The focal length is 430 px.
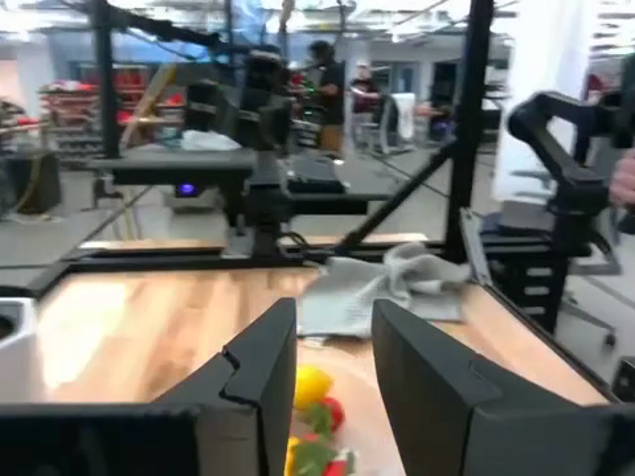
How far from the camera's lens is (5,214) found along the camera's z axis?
13.100ft

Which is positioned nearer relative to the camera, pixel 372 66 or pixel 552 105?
pixel 552 105

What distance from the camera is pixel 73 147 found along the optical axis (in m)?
4.470

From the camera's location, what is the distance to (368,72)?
173.31 inches

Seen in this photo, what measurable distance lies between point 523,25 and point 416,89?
1287mm

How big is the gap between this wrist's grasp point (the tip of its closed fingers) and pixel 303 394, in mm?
338

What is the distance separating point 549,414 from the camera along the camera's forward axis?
0.143 feet

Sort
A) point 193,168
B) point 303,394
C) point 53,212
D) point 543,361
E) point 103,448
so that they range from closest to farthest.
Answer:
point 103,448 < point 303,394 < point 543,361 < point 193,168 < point 53,212

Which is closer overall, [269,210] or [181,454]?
[181,454]

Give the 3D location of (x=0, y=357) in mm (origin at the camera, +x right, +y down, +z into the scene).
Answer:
(-237, 90, 305)

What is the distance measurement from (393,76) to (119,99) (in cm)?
378.6

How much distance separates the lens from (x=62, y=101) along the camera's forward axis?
4.312m

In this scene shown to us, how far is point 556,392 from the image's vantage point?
0.483m

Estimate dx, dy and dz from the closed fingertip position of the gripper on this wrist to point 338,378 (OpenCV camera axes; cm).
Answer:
(1.8, 14.2, 38.3)

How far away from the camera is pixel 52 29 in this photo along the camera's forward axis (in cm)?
415.1

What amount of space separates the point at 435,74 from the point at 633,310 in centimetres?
303.8

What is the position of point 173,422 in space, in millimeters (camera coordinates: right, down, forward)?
(-12, 15, 34)

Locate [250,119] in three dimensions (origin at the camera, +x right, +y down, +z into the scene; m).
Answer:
(-0.086, -0.151, 0.543)

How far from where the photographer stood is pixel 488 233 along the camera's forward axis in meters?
0.912

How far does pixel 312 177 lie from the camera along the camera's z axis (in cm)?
114.6

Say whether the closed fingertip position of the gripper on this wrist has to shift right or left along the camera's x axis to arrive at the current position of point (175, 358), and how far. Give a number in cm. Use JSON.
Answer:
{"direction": "left", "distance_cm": 18.5}

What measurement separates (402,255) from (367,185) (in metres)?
0.485

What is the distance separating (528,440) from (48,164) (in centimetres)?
493.2

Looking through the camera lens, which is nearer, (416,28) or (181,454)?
(181,454)

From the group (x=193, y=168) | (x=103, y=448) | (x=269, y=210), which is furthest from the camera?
(x=193, y=168)

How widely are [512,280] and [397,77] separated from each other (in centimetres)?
402.6

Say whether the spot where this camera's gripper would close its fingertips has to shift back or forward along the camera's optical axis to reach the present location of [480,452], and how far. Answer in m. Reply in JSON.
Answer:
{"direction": "back", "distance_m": 0.054}
